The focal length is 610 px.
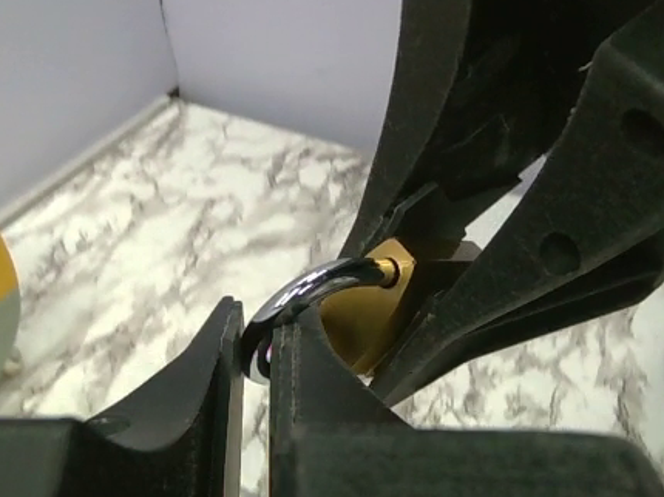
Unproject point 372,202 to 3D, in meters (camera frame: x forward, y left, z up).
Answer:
(0.143, -0.009, 0.011)

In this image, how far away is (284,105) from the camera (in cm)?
88.2

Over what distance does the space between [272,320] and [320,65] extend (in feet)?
2.398

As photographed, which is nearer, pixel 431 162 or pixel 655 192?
pixel 655 192

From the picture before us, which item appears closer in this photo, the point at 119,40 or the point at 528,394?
the point at 528,394

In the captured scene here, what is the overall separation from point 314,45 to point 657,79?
2.484ft

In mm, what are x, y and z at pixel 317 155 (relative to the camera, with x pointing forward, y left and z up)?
(743, 19, 115)

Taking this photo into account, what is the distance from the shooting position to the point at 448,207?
0.492ft

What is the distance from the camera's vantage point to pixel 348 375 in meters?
0.094

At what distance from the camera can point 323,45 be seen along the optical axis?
0.783m

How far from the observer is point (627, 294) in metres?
0.131

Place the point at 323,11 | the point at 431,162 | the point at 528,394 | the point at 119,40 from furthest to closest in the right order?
the point at 119,40
the point at 323,11
the point at 528,394
the point at 431,162

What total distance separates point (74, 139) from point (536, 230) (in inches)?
31.07

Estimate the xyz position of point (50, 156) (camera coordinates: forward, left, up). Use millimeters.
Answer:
(754, 363, 118)

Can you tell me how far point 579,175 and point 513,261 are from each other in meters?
0.024

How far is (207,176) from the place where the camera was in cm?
71.3

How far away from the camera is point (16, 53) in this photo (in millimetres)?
666

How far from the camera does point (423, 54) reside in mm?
114

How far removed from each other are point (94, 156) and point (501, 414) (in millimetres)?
555

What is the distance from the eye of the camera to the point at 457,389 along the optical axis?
51.5 centimetres

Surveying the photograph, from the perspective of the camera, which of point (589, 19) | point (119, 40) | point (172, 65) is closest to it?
point (589, 19)

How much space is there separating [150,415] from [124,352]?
1.612 feet

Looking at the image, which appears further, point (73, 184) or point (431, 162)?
point (73, 184)
